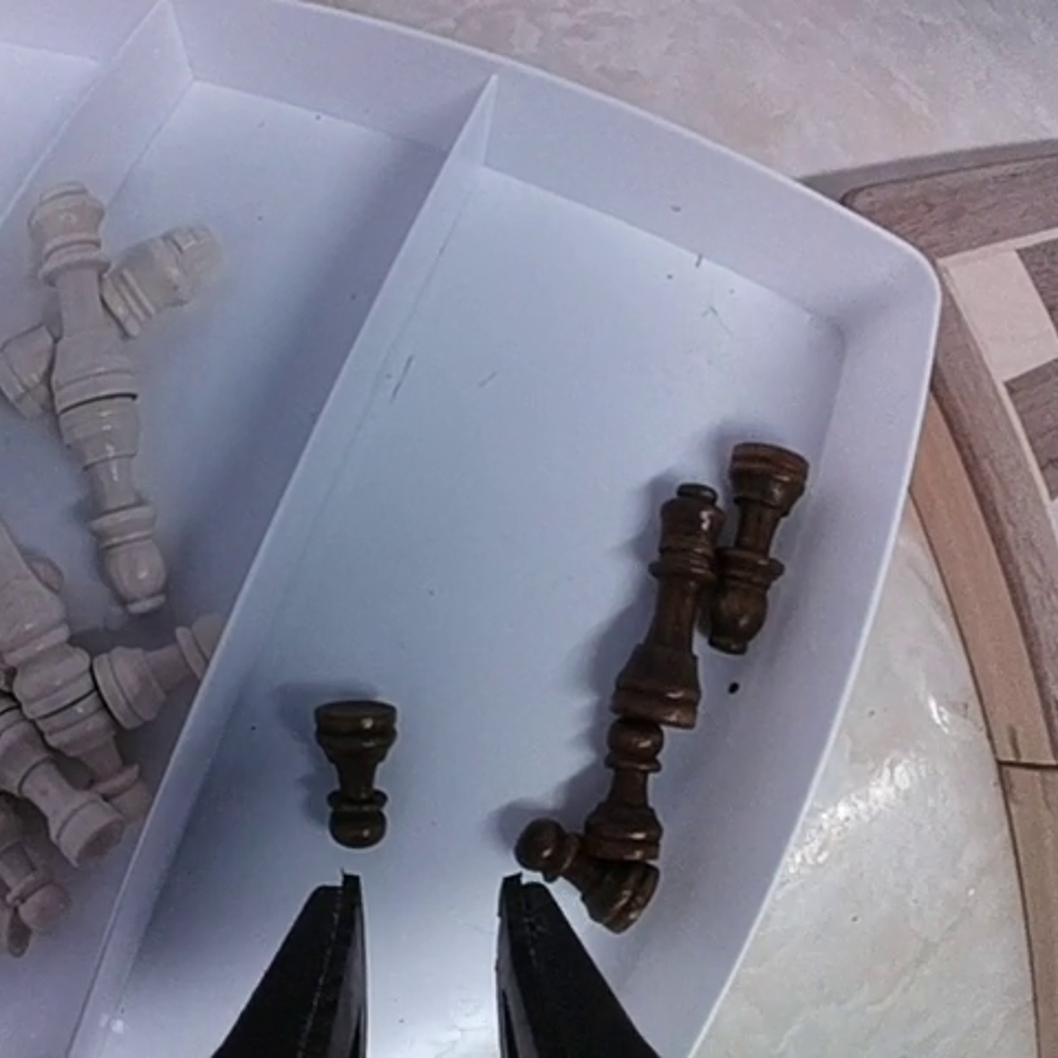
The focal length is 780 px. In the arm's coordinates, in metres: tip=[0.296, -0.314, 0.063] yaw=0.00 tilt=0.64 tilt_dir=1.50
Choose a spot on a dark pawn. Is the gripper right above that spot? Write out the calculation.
Dark pawn: pixel (355, 732)
Going straight down, the gripper lands at: (413, 834)
Gap right in the picture ≈ -0.011 m
Gap up in the picture ≈ 0.022 m
Picture right, in the arm's axes = (cos(yaw), sin(yaw)) = (cos(0.00), sin(0.00)) = (1.000, 0.000)
Picture up, in the arm's axes = (-sin(yaw), cos(yaw)) = (0.000, 1.000)
Move = gap right × picture right + gap up × picture up = -0.011 × (1.000, 0.000) + 0.022 × (0.000, 1.000) = (-0.011, 0.022) m
New position = tip + move = (0.296, -0.314) + (-0.011, 0.022) = (0.285, -0.292) m
Length of the move = √((-0.011)² + 0.022²) = 0.025 m
Lined up (within 0.02 m)? 0.025 ≥ 0.02, so no
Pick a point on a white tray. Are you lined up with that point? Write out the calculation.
White tray: pixel (508, 309)
Going straight down, the gripper lands at: (413, 834)
Gap right in the picture ≈ 0.023 m
Gap up in the picture ≈ 0.109 m
Picture right, in the arm's axes = (cos(yaw), sin(yaw)) = (cos(0.00), sin(0.00)) = (1.000, 0.000)
Picture up, in the arm's axes = (-sin(yaw), cos(yaw)) = (0.000, 1.000)
Move = gap right × picture right + gap up × picture up = 0.023 × (1.000, 0.000) + 0.109 × (0.000, 1.000) = (0.023, 0.109) m
New position = tip + move = (0.296, -0.314) + (0.023, 0.109) = (0.319, -0.205) m
Length of the move = √(0.023² + 0.109²) = 0.111 m
Lined up (within 0.02 m)? 0.111 ≥ 0.02, so no
